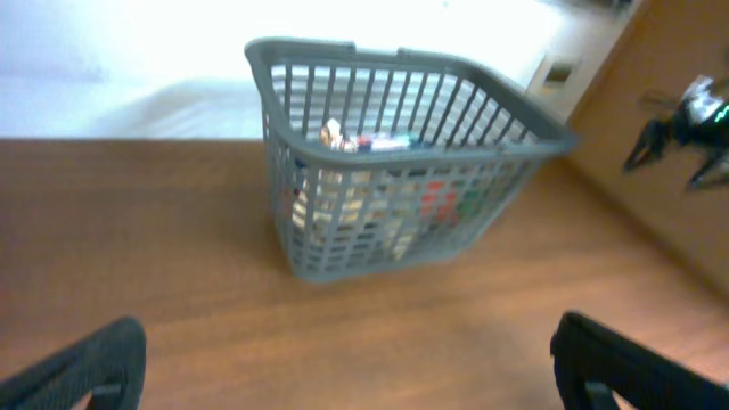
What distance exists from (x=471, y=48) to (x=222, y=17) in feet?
1.74

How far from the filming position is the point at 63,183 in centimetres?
60.2

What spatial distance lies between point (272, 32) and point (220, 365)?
560mm

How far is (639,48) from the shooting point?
3.197 feet

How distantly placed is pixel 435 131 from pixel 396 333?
41.3 centimetres

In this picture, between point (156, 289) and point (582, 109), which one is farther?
point (582, 109)

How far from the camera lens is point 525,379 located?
1.773ft

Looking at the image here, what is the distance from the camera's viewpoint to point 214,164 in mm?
723

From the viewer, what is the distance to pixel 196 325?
48.5 centimetres

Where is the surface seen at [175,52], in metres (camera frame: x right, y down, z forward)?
(-0.332, -0.269, 0.643)

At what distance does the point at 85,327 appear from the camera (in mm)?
450

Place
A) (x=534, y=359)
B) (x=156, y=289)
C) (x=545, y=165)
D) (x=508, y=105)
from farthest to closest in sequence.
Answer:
1. (x=545, y=165)
2. (x=508, y=105)
3. (x=534, y=359)
4. (x=156, y=289)

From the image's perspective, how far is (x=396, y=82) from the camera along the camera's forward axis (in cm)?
66.2

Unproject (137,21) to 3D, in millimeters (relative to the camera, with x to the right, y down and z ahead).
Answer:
(-369, -300, 592)

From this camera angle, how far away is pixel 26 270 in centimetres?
48.5

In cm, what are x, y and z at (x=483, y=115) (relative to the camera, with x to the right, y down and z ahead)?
(22.5, -17.3, 70.4)

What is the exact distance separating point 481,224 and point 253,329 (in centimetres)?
38.1

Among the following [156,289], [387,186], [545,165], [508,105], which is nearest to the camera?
[387,186]

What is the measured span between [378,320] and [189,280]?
0.924ft

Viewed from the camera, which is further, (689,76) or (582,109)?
(582,109)

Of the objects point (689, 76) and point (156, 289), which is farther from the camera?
point (689, 76)

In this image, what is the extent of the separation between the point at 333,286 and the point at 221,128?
0.43m

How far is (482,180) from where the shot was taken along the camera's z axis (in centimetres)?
49.6
